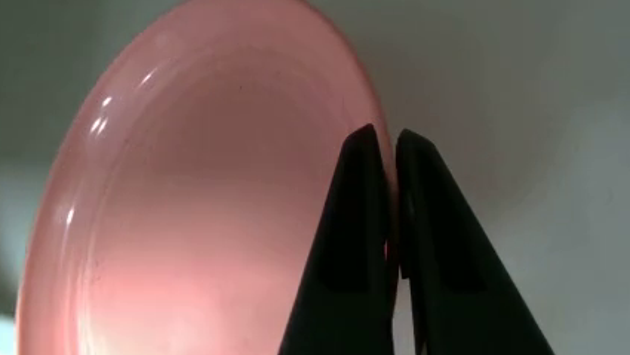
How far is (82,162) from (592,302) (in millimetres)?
183

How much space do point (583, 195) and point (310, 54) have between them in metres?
0.10

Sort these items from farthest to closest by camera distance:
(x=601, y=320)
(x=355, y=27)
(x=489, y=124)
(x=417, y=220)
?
(x=355, y=27) > (x=489, y=124) > (x=601, y=320) > (x=417, y=220)

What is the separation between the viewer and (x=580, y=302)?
0.440ft

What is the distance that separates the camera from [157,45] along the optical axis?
17.7 centimetres

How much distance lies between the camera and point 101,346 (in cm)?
18.2

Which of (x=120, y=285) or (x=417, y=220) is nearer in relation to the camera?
(x=417, y=220)

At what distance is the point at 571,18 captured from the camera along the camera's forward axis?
0.564 ft

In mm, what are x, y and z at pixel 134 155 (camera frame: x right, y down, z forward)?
(-68, -9, 189)

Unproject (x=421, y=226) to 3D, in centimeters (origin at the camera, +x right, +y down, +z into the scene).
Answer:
(2.0, 0.9, 8.8)

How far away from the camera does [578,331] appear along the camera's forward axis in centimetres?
13.1

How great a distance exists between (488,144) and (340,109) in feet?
0.21

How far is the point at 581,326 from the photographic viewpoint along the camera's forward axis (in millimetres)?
132

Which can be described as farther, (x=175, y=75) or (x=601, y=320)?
(x=175, y=75)

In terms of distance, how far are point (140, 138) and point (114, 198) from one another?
0.03 metres

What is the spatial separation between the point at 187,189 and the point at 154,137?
0.03m

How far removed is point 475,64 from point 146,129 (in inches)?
5.06

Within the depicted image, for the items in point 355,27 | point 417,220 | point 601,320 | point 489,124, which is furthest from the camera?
point 355,27

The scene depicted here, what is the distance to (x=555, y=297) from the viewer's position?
138mm

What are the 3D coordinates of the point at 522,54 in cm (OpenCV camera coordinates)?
(7.8, -4.6, 17.6)

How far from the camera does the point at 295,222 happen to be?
14.7 centimetres

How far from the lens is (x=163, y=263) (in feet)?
0.58

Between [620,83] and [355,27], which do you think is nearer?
[620,83]
